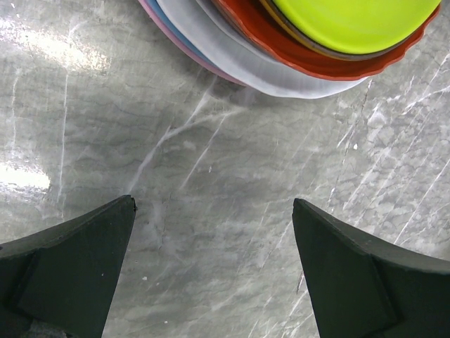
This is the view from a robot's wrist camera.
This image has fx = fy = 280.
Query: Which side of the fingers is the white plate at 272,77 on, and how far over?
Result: 1.2 inches to the right
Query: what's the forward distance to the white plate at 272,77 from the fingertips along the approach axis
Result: 1.9 inches
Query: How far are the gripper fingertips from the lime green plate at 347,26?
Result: 4.2 inches
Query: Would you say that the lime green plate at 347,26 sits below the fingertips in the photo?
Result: no
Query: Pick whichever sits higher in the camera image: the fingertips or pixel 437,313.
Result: the fingertips
